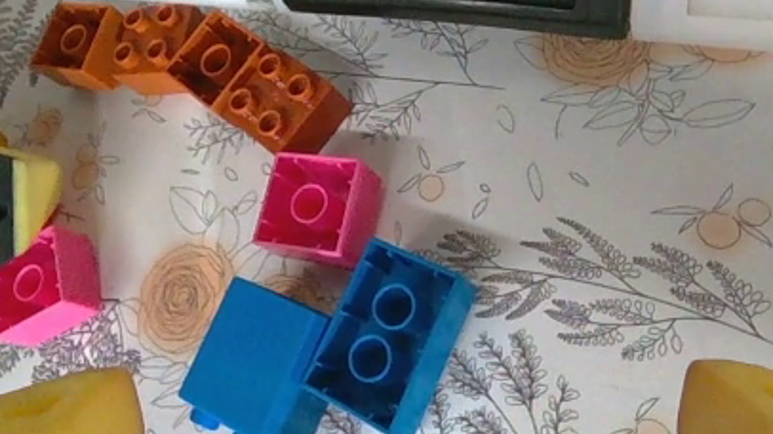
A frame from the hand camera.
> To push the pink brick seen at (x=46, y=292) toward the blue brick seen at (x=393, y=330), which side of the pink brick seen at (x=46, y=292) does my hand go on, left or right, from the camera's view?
left
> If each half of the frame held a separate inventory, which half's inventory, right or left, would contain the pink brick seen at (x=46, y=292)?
left
